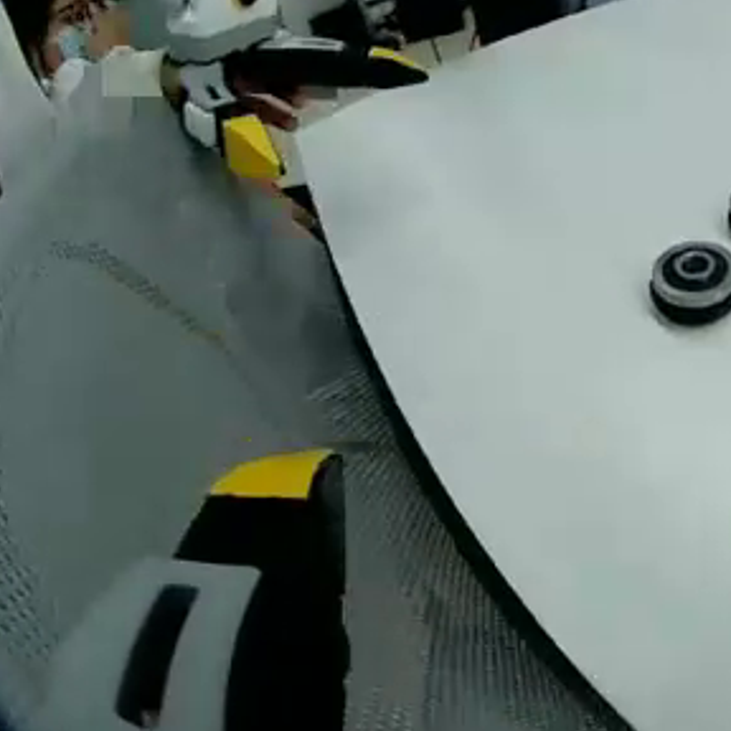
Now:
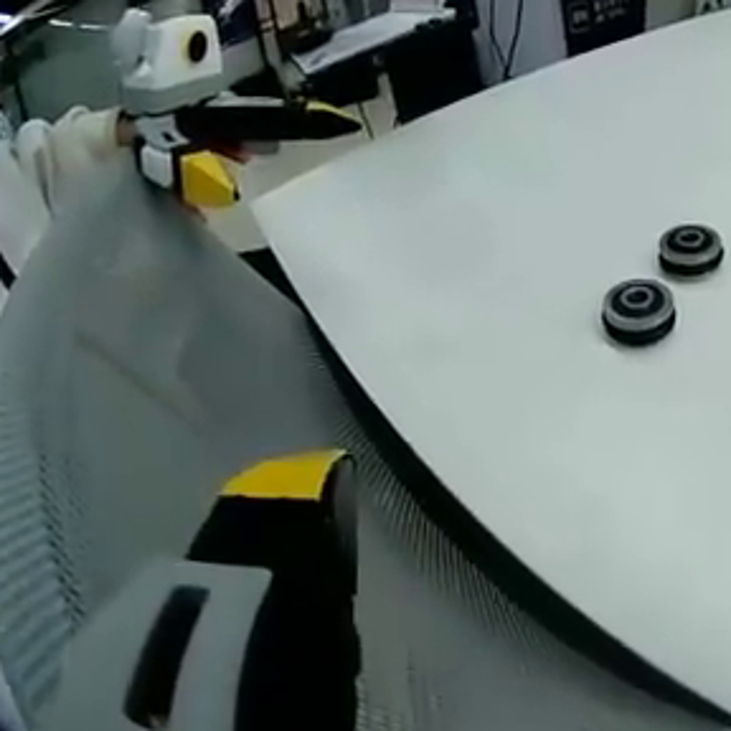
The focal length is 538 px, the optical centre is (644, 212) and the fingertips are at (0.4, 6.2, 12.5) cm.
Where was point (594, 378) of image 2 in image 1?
[637, 355]
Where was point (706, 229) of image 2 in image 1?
out of view
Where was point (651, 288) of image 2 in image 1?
[712, 253]
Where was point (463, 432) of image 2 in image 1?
[479, 411]
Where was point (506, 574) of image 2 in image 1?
[493, 581]
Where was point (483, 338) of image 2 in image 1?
[517, 301]
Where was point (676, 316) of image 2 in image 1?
out of view
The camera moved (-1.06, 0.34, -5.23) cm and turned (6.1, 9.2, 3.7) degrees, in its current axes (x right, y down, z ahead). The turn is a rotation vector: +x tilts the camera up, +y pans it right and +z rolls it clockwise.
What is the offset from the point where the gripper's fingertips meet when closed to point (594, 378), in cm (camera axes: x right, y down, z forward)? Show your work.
In image 1: (637, 355)
Lens distortion: small
Without the rotation = (637, 355) rotated by (-6.1, -9.2, -3.7) degrees = (560, 424)
Parallax in y = 424 - 378 = 46 px
Pixels from centre = 424 - 212 = 212 px
Depth = (focal length * move down - pixels from centre * move ahead) / parallax = (538 * 0.34 - 212 * (-5.23)) / 46 = (182.92 - (-1108.76)) / 46 = 1291.68 / 46 = 28.1 cm
Right of the camera: about -2.7 cm
Down from the camera: about 9.0 cm
Offset = (right, down, depth) - fingertips = (-2.7, 9.0, 28.1) - (0.4, 6.2, 12.5) = (-3.1, 2.8, 15.6) cm
Between the fingers? no
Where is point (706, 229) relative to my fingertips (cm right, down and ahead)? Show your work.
In image 1: out of view, so can't triangulate
Depth: about 36.7 cm
Right of the camera = (x - centre x) * depth / focal length = (706 - 644) * 36.7 / 538 = 4.2 cm
Down from the camera = (y - centre y) * depth / focal length = (229 - 212) * 36.7 / 538 = 1.2 cm
Offset = (right, down, depth) - fingertips = (4.2, 1.2, 36.7) - (0.4, 6.2, 12.5) = (3.8, -5.0, 24.2) cm
Between the fingers? no
